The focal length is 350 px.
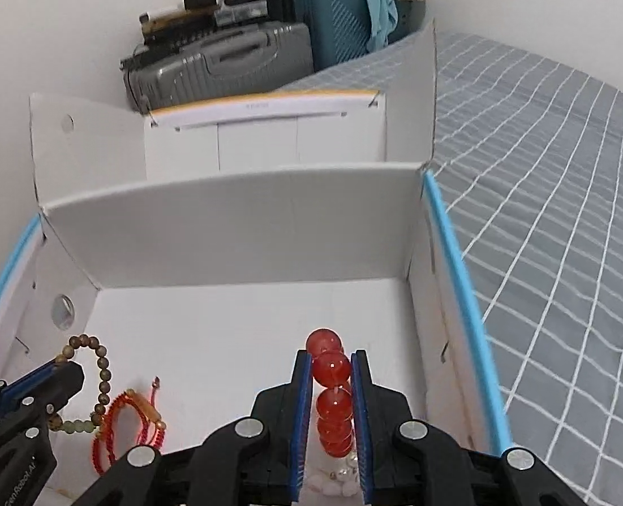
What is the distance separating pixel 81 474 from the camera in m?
0.20

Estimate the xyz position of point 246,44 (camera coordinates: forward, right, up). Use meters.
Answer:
(0.696, -0.155, 0.484)

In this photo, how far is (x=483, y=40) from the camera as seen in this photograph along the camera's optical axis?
852mm

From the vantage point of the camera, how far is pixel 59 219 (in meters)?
0.26

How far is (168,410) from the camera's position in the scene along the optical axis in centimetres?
23.9

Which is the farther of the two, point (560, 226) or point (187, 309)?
point (560, 226)

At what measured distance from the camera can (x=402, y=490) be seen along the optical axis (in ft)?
0.19

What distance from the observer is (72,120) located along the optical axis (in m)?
0.29

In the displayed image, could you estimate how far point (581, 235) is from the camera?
33.6 centimetres

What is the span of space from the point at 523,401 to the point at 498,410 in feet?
0.45

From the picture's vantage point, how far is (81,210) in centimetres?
25.0

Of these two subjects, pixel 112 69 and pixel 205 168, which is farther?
pixel 112 69

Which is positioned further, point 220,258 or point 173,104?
point 173,104

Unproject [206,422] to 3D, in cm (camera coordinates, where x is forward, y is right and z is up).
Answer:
(23.2, -8.1, -12.6)

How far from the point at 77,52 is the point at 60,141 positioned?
0.61m

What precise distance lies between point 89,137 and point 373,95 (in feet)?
1.17

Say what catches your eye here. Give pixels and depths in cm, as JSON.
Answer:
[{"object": "grey bedspread", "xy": [609, 191], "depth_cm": 40.6}]

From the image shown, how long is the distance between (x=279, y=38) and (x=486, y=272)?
28.99 inches
